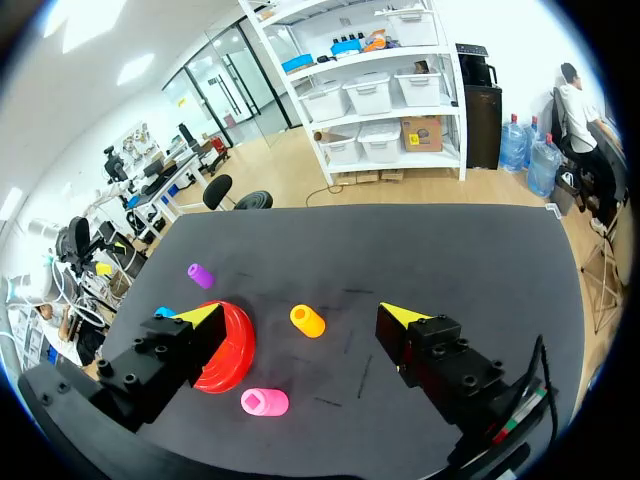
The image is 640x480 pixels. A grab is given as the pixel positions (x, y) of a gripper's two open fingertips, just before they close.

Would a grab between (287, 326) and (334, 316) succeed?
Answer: Yes

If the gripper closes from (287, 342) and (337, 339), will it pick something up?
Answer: No

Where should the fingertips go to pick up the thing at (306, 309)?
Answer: [[297, 337], [323, 309]]

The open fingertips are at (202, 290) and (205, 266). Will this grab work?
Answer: Yes

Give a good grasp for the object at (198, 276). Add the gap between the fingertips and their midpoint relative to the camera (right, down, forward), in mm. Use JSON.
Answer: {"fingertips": [[195, 287], [210, 267]], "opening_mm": 55, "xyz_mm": [-225, 95, 409]}

